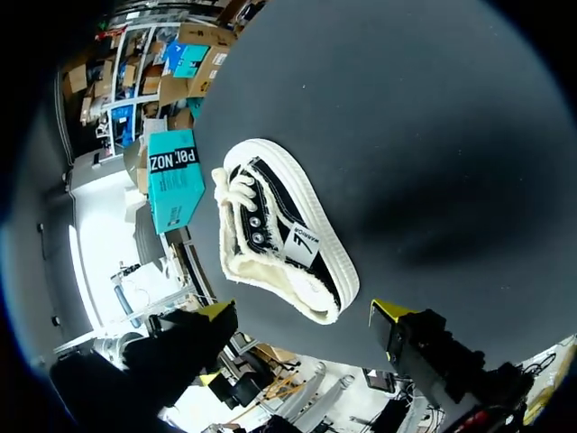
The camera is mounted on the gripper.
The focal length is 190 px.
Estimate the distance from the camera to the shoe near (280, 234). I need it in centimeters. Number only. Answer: 18.9
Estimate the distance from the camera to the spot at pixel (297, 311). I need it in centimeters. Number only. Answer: 31.4
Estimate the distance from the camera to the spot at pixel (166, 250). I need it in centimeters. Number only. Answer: 228.8
